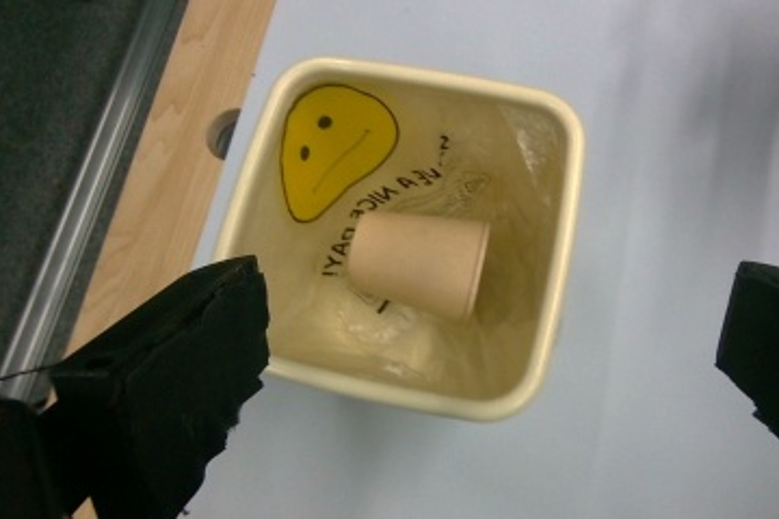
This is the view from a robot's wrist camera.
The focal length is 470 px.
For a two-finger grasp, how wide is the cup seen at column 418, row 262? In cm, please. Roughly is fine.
roughly 6 centimetres
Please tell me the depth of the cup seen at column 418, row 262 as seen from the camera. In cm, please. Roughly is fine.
roughly 29 centimetres
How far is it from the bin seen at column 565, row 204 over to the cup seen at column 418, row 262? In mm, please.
roughly 106 millimetres
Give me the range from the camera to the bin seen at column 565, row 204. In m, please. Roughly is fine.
roughly 0.21 metres
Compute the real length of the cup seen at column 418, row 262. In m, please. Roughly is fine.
roughly 0.08 metres
